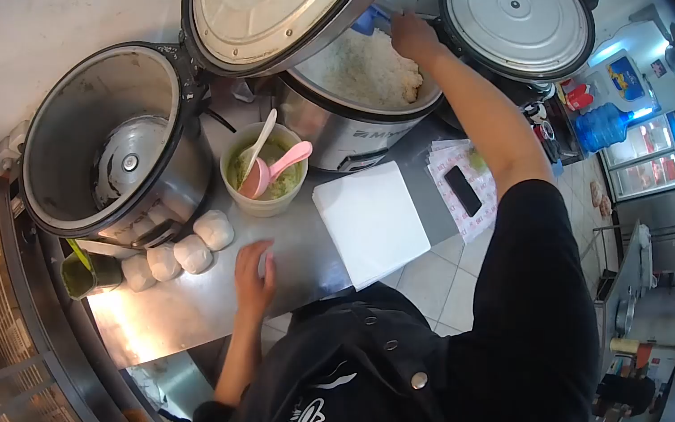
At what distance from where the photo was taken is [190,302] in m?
0.578

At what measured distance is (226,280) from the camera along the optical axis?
24.50 inches

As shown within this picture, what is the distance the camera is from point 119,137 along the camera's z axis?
1.612 ft

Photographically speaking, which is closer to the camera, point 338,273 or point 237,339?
point 237,339

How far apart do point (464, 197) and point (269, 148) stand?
0.619m

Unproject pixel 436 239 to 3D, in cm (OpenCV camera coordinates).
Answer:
(29.2, 7.8, 77.5)

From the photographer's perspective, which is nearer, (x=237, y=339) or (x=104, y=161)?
(x=237, y=339)

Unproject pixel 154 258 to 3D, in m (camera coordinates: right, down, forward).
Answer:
(-0.424, 0.102, 0.533)

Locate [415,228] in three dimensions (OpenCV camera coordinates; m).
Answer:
(0.222, 0.046, 0.761)

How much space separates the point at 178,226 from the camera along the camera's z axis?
0.527 metres

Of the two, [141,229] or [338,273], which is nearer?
[141,229]

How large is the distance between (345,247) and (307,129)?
1.032 feet

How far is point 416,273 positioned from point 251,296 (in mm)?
1349

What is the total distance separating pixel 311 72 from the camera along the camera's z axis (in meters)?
0.463

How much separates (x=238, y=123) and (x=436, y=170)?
1.994 ft

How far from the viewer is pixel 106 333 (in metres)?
0.483

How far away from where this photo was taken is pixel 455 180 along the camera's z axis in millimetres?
840

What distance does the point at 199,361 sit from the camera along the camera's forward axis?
109.9cm

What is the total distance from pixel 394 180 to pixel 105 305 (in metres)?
0.883

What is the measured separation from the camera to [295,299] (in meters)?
0.644

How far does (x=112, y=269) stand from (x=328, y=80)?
67.1cm
